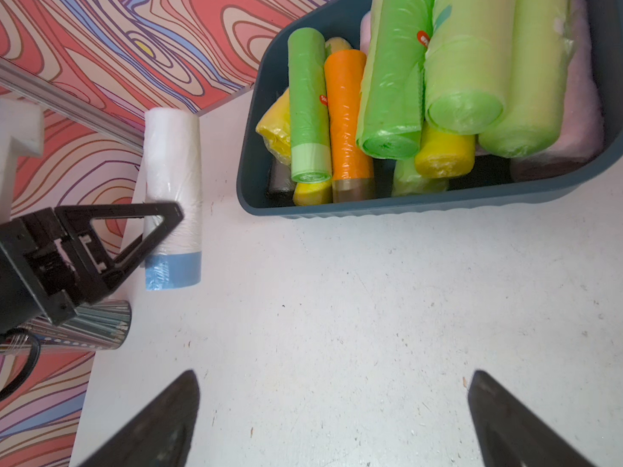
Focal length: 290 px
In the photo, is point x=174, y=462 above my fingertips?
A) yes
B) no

B)

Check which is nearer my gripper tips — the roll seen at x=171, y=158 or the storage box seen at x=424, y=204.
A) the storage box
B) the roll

A)

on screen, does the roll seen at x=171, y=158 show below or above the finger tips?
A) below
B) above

B)

